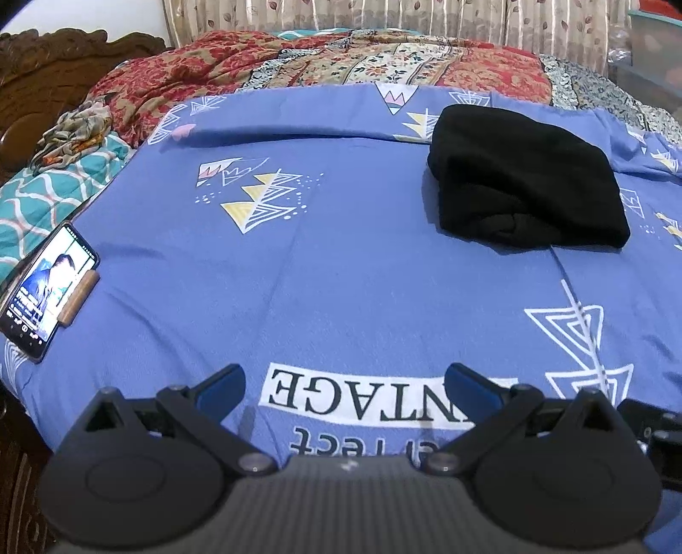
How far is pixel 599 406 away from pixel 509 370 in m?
0.114

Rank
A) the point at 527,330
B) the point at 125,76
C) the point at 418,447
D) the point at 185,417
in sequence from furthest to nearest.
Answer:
the point at 125,76, the point at 527,330, the point at 418,447, the point at 185,417

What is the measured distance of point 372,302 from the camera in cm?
23.2

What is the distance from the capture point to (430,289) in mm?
237

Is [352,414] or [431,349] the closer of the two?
[352,414]

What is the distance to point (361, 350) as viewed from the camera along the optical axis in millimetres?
204

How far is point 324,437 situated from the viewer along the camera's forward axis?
16.3 centimetres

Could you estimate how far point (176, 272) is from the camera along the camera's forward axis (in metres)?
0.265

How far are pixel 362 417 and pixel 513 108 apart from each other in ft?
1.770

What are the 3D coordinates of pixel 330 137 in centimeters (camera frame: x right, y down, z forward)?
(-3.1, -25.0, 47.2)

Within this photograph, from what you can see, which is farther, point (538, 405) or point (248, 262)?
point (248, 262)

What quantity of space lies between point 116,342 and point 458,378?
258mm

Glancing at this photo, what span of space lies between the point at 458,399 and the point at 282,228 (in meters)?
0.234

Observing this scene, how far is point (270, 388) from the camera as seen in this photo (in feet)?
0.608

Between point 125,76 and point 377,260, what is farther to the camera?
point 125,76

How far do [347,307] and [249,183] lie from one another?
23.8cm

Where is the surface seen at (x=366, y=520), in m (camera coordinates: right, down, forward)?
(0.003, 0.039, 0.043)

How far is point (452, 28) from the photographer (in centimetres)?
87.5

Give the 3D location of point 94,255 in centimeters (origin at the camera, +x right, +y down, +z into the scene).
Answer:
(-31.4, -4.4, 29.5)

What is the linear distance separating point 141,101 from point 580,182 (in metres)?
0.910

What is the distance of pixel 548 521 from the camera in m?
0.036

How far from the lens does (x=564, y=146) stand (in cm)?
27.5

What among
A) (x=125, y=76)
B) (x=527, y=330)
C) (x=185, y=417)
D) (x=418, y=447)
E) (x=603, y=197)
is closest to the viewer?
(x=185, y=417)
